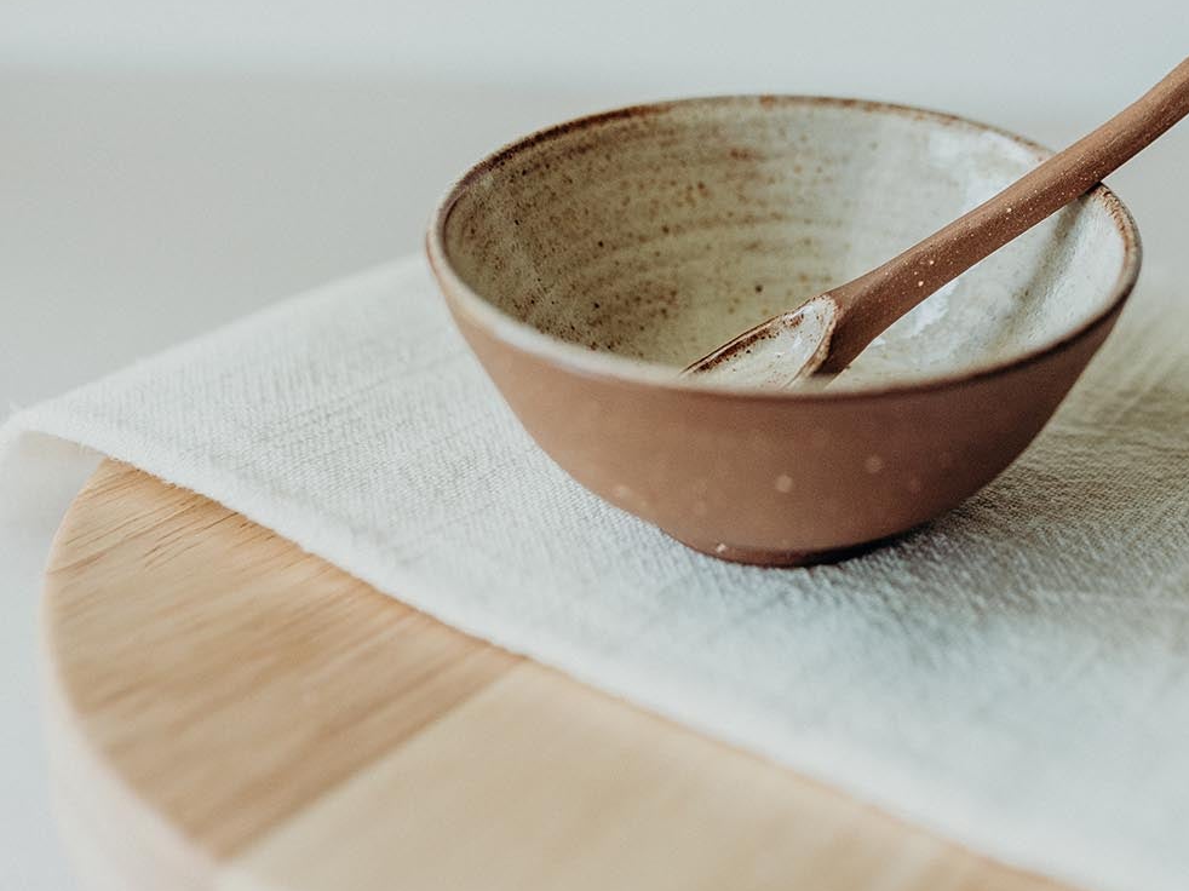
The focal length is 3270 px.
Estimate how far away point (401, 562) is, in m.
0.514
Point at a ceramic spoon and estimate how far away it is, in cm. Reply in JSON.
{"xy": [964, 235], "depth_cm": 55.7}
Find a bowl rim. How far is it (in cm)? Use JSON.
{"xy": [712, 383], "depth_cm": 48.0}
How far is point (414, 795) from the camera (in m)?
0.465
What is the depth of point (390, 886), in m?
0.447
